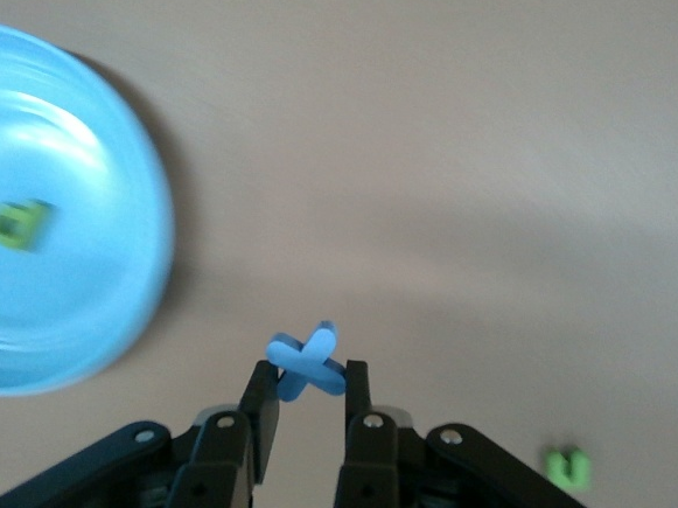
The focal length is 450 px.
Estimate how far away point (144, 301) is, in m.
0.261
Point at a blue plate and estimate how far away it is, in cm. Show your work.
Pixel: (69, 224)
Edges: (67, 54), (67, 383)
Span in pixels = 383 - 54 = 329 px
Real span: about 17.8 cm
Depth = focal length * real span / span in pixels = 450 * 17.8 / 329 = 24.3 cm
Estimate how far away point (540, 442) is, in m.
0.290
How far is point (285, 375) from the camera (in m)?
0.160
